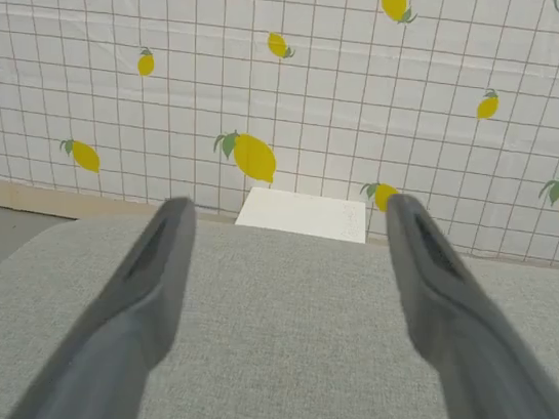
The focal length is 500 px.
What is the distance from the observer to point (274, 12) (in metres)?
0.795

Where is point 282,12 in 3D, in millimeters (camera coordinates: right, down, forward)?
(4, -318, 794)

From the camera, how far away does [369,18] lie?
78.2 centimetres

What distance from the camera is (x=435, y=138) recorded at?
85.8 cm

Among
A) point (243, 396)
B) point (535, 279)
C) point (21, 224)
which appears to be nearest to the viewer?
point (243, 396)

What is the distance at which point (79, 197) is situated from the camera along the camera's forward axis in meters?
1.024

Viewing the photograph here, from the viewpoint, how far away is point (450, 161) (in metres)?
0.874

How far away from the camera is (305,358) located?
30.3 cm

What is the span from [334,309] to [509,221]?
68.0 centimetres

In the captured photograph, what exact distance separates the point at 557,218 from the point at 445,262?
0.922 meters

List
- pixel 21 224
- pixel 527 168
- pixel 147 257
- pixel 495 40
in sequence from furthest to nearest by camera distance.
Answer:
1. pixel 21 224
2. pixel 527 168
3. pixel 495 40
4. pixel 147 257

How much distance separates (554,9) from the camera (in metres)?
0.739

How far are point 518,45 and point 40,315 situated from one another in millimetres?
756

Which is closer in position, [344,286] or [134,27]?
[344,286]

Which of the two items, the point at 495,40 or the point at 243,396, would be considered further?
the point at 495,40

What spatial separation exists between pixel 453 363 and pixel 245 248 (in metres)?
0.335

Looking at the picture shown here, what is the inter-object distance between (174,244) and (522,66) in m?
0.826

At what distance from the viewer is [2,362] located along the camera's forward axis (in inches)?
11.85

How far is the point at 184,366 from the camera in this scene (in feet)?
0.971

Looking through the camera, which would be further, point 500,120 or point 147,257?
point 500,120

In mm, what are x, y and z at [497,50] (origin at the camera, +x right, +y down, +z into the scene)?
(340, -249, 777)

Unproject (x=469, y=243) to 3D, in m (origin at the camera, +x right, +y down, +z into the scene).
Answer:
(0.349, 0.061, 0.943)

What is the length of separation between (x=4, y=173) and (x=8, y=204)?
2.89 inches
